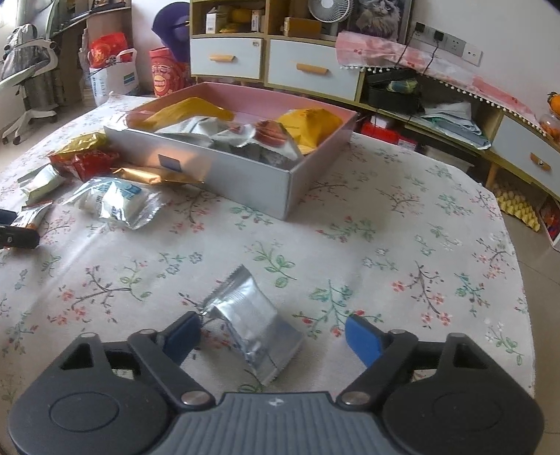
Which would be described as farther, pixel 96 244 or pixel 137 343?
pixel 96 244

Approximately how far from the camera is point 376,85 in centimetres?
86.5

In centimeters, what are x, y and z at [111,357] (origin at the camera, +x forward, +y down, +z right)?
(7.0, 4.1, -5.5)

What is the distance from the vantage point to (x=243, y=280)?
0.473ft

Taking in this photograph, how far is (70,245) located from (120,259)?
6.5cm

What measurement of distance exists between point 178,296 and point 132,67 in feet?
5.86

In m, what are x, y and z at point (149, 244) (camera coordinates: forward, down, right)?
(0.192, 0.012, -0.099)

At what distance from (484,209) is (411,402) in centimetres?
34.0

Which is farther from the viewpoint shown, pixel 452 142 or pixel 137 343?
pixel 452 142

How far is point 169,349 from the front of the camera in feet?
0.30

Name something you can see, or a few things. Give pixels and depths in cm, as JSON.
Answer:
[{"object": "silver packet", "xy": [253, 324], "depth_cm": 12.3}, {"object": "box", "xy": [247, 176], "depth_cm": 21.2}]

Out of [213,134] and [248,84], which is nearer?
[213,134]

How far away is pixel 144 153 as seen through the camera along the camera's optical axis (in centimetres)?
25.5

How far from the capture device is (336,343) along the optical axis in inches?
5.91

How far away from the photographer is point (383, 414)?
4.5cm

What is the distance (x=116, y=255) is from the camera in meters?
0.18

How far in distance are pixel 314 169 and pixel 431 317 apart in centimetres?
15.7

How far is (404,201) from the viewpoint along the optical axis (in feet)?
0.87
